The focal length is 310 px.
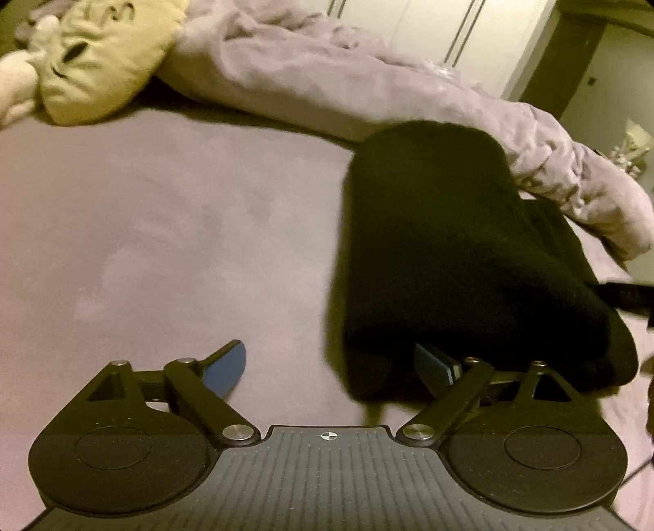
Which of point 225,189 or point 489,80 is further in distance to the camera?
point 489,80

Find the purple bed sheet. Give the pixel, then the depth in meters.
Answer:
[172,229], 0.208 meters

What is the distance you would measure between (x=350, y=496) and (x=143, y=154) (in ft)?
1.101

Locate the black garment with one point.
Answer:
(442, 253)

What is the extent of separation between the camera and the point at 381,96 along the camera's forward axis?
0.366 metres

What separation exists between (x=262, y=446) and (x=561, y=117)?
3566 millimetres

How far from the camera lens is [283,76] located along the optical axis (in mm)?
320

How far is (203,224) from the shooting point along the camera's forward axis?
0.220 meters

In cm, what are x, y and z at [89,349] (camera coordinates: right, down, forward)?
(-13.4, 4.5, 12.9)

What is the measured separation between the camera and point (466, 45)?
141.4 centimetres

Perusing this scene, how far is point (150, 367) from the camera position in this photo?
13.8cm

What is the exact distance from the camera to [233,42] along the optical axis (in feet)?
1.014

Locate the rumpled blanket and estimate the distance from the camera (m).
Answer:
[368, 82], 0.362 m

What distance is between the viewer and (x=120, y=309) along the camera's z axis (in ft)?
0.503

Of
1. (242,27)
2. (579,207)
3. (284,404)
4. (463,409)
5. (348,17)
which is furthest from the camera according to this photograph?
(348,17)

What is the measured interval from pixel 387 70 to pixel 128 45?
0.370 metres

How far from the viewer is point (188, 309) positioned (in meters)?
0.170

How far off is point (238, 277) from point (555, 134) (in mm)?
680

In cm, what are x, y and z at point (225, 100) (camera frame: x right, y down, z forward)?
(-13.4, -22.4, 34.3)

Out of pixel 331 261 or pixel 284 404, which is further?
pixel 331 261
